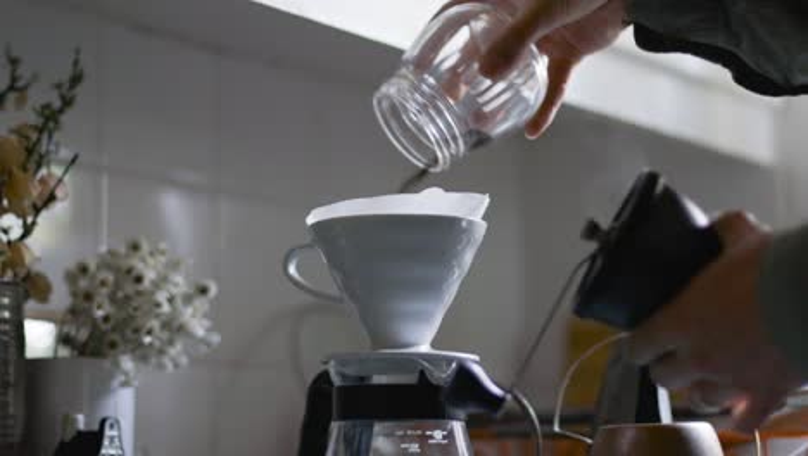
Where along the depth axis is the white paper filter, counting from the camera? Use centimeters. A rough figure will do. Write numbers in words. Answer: One hundred fifty-four centimetres
